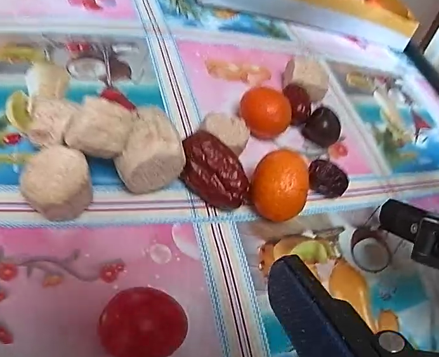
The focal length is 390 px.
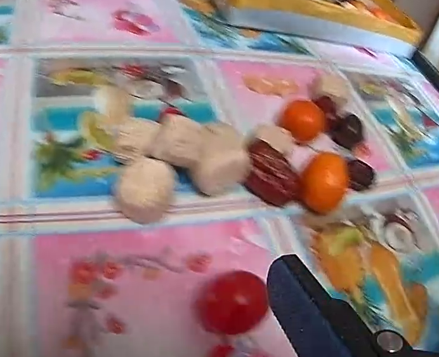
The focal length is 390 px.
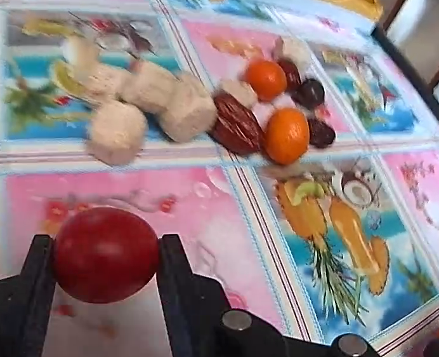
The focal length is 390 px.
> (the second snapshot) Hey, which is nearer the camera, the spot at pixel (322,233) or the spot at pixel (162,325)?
The spot at pixel (162,325), it seems.
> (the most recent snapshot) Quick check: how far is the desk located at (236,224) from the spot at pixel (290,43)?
Roughly 184 millimetres.
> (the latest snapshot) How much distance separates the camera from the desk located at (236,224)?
Maybe 214 millimetres.
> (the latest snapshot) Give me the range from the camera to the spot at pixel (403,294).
Close to 240 millimetres.
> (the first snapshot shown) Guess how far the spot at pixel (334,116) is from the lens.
257 millimetres, roughly.
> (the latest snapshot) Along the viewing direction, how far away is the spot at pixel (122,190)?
About 195 millimetres from the camera.
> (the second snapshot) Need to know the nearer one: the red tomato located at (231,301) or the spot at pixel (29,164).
Looks like the red tomato located at (231,301).
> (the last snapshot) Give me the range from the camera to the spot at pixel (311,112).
Looks like 313 millimetres.
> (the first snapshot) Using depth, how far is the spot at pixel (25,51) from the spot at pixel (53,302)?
Just about 167 millimetres.
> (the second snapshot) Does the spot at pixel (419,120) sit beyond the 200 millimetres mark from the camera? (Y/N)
Y.
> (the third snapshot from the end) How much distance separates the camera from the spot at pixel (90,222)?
170 millimetres or so.
